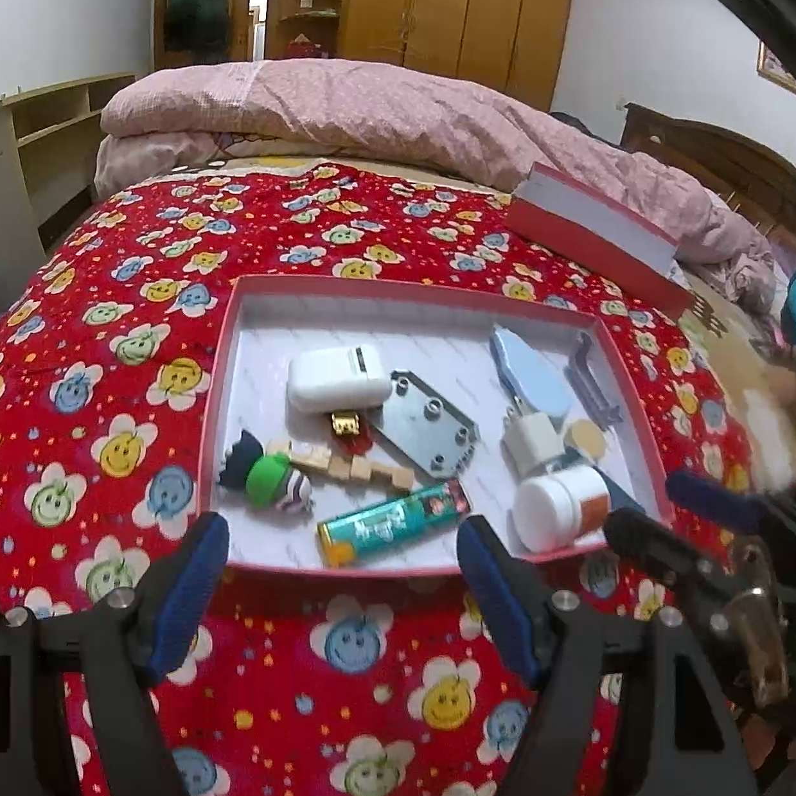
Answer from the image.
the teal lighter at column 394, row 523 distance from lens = 18.6 cm
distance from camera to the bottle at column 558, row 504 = 16.9 cm
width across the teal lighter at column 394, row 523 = 2.3 cm
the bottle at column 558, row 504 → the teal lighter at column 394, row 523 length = 8.3 cm
